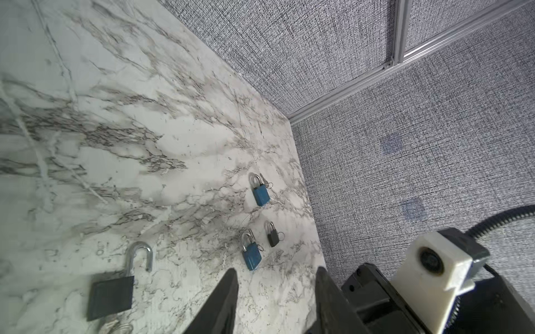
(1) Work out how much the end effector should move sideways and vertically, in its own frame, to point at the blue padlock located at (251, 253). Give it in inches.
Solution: 1.6 in left, 7.9 in down.
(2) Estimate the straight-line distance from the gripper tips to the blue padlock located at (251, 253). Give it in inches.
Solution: 10.9 in.
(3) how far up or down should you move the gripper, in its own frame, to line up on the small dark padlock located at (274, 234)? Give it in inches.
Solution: 9.4 in down.
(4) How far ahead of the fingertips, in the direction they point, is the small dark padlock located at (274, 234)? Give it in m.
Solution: 0.275 m.
